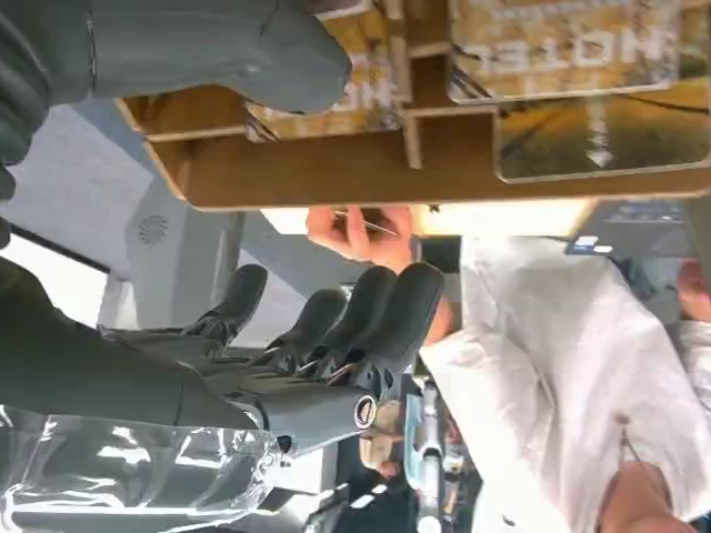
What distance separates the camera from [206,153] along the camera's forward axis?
0.665 ft

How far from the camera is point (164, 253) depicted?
1.513 m

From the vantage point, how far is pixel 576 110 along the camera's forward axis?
13.9 centimetres

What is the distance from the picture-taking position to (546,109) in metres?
0.142

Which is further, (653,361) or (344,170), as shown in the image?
(653,361)

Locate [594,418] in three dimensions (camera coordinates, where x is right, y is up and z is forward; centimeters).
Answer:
(37.9, -24.1, 77.3)

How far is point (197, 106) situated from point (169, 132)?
0.047ft

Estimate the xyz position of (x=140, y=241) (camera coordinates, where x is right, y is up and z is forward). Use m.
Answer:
(-0.676, 0.079, 1.480)

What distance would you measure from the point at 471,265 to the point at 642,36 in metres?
0.866

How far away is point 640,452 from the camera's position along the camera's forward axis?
30.89 inches

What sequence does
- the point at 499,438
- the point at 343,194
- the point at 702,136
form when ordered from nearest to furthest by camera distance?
1. the point at 702,136
2. the point at 343,194
3. the point at 499,438

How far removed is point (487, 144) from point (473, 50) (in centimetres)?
4.7

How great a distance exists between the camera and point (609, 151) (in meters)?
0.137

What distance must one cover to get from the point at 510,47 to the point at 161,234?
1.516m

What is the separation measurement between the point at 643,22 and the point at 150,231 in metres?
1.554

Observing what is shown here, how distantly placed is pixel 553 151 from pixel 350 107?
0.064 m

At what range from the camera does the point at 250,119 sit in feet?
0.542

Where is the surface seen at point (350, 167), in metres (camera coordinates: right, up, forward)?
(-0.002, 0.038, 0.185)

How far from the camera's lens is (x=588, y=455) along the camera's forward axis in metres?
0.760

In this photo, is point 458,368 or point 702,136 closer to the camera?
point 702,136

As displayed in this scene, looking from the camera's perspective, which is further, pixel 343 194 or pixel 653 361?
pixel 653 361

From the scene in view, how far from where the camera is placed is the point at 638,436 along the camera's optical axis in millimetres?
788

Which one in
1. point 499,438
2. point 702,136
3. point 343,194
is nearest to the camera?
point 702,136
